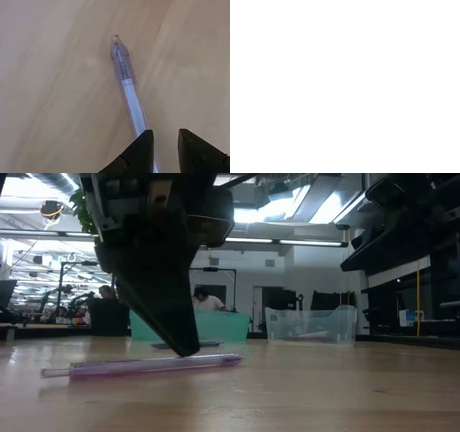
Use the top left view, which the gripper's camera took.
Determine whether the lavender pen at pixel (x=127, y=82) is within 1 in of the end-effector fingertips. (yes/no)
no
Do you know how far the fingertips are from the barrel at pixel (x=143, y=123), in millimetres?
13 mm
